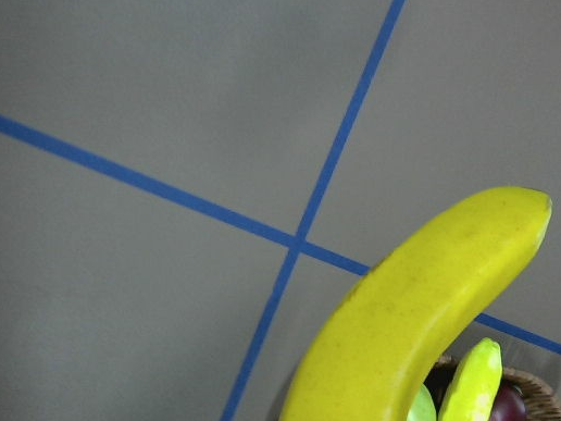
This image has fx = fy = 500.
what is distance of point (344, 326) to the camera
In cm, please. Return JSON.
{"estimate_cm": 13.0}
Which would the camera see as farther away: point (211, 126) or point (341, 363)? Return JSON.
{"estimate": "point (211, 126)"}
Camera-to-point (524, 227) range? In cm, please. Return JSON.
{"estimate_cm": 14.4}
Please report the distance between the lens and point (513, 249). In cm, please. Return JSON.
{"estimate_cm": 14.1}
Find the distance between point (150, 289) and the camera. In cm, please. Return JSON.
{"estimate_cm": 36.4}
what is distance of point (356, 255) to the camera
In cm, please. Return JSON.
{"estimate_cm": 41.7}
